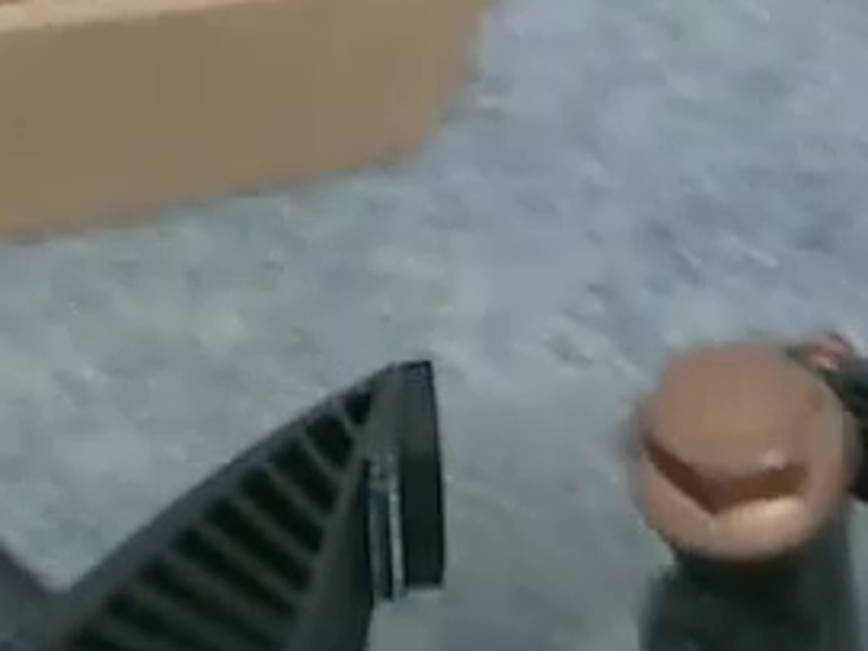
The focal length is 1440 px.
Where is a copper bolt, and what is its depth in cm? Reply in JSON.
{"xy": [738, 445], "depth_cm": 12.5}
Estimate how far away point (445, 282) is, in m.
0.365
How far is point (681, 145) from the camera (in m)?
0.437
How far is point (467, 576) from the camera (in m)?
0.308
